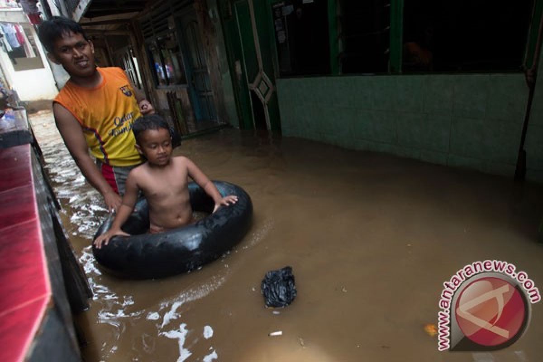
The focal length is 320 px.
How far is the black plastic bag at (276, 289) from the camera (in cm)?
208.0
